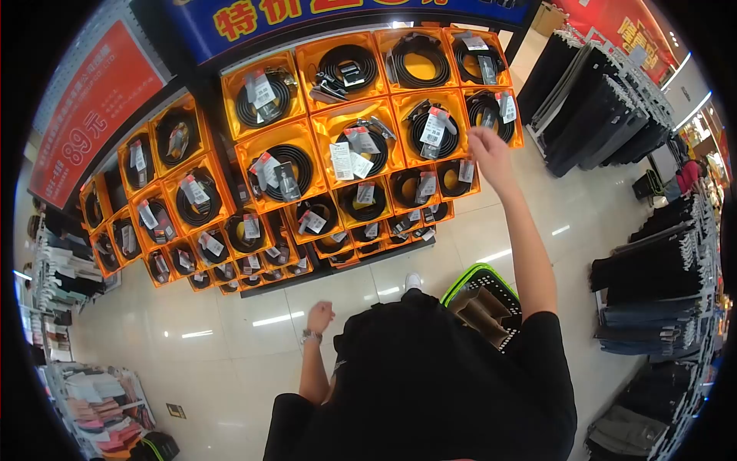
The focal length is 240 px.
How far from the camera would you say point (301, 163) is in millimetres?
414

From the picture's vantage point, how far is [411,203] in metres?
0.706

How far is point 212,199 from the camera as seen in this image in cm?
41.1

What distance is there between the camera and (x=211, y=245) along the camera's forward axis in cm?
62.8

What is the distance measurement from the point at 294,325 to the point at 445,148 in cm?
145.9

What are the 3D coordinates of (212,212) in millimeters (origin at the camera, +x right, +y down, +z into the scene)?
(-355, -59, 418)

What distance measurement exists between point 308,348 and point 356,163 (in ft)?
1.491

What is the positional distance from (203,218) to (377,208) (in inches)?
19.04

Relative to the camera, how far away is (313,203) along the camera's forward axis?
0.683 m

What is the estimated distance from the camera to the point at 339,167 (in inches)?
16.90

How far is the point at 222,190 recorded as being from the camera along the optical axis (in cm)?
41.0

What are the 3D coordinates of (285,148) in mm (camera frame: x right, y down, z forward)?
(-173, -173, 400)

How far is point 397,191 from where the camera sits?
2.281 ft

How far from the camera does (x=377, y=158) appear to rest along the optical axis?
436 mm

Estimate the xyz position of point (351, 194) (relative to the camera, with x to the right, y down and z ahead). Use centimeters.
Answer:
(-7.5, -13.6, 68.7)

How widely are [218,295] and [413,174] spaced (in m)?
1.658

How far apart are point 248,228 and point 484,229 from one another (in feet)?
5.125

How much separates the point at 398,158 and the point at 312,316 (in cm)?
47.4
